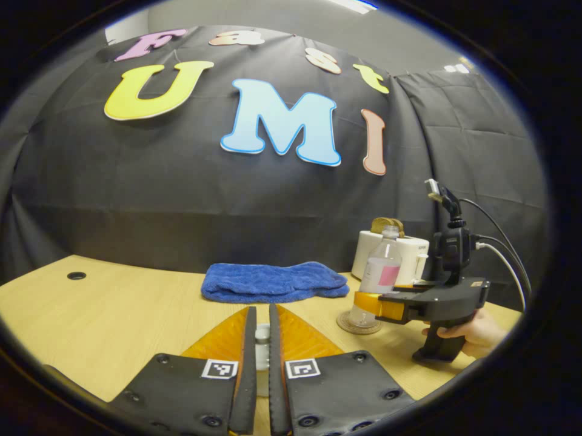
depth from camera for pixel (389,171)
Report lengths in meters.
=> 0.710 meters.
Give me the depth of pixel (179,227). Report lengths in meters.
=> 0.456 meters.
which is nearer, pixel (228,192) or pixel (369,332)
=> Pixel (369,332).
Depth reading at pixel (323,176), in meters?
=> 0.604 meters.
